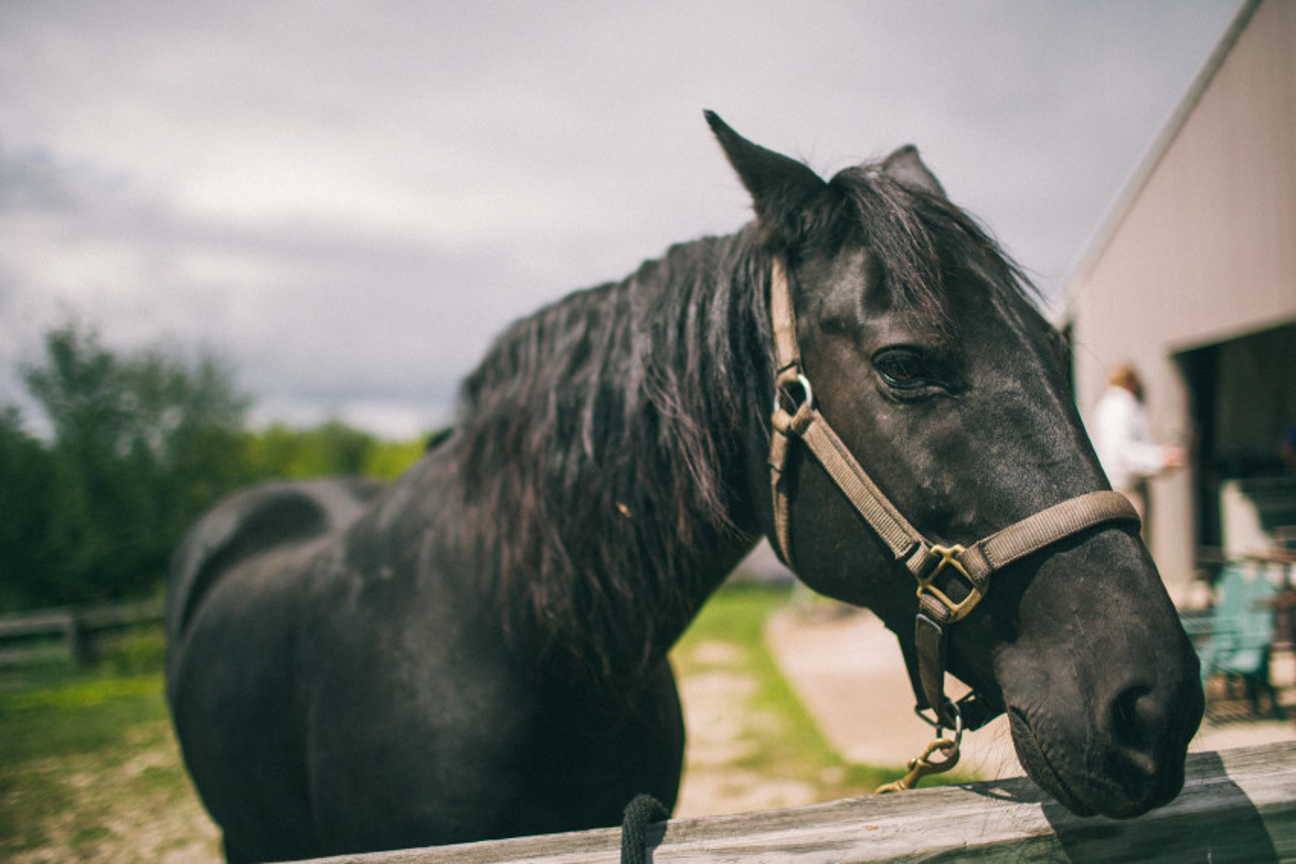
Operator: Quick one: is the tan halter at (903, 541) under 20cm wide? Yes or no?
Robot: no
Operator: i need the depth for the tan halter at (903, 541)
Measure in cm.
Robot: 70cm
